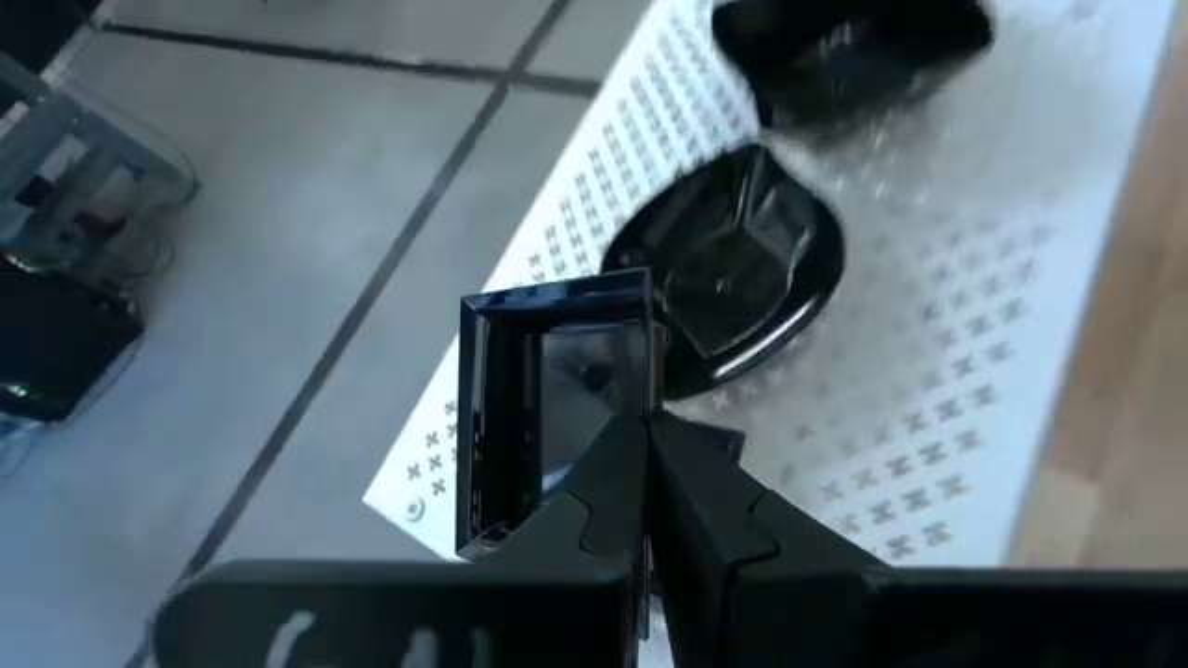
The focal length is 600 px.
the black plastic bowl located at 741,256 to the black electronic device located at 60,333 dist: 279.9 centimeters
